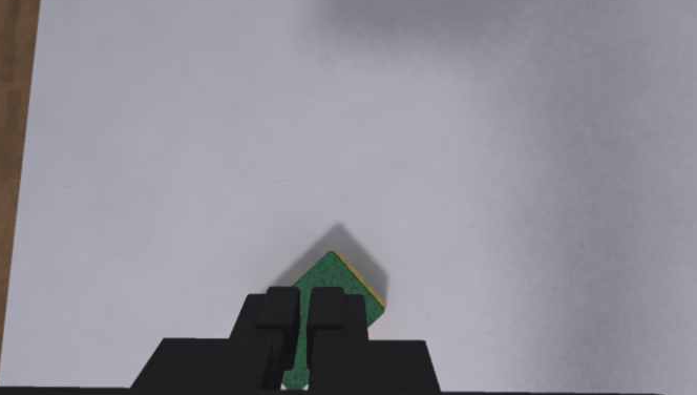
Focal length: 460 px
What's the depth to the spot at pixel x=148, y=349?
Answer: 0.390 m
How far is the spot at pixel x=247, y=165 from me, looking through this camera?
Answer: 0.401 m
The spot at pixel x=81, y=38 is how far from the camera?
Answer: 0.440 m
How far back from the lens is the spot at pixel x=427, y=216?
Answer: 0.375 m
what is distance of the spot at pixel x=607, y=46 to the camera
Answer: 0.375 m
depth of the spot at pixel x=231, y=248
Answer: 0.393 m
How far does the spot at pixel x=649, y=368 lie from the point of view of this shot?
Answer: 0.342 m
